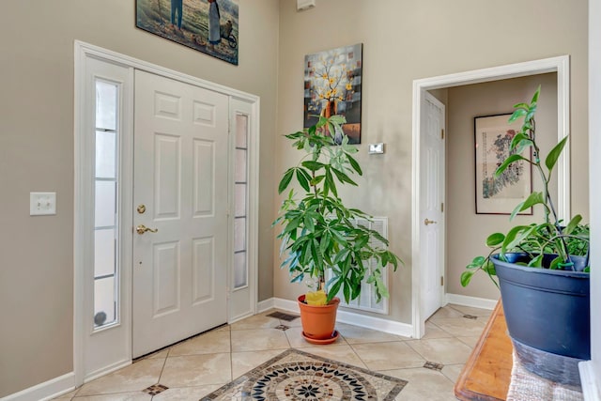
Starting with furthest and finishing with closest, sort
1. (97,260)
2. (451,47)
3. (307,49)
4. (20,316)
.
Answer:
(307,49)
(451,47)
(97,260)
(20,316)

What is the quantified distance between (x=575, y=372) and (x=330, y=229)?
85.8 inches

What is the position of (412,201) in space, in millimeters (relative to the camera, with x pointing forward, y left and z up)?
(3162, -917, -8)

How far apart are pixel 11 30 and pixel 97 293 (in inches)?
62.3

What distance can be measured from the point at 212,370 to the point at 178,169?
1.46 m

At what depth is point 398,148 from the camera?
324cm

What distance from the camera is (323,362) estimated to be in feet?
8.80

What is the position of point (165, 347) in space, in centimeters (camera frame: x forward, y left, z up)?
(290, 101, -110)

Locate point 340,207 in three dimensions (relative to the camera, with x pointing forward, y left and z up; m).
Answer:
(3.03, -0.31, -0.05)

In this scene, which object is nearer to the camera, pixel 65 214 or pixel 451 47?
pixel 65 214

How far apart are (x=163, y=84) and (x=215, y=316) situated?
192cm

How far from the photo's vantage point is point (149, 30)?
2736 mm

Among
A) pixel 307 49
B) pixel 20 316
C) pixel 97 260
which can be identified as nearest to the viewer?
pixel 20 316

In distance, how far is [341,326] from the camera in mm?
3438

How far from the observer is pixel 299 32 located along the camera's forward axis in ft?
12.4

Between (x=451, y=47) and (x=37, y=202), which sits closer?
(x=37, y=202)

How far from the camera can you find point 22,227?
210cm

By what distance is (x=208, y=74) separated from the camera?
10.5ft

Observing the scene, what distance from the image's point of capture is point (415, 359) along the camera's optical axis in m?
2.74

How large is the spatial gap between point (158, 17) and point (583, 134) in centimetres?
298

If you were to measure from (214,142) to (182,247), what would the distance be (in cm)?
91

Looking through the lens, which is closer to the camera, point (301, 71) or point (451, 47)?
point (451, 47)

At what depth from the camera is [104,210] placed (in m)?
2.54
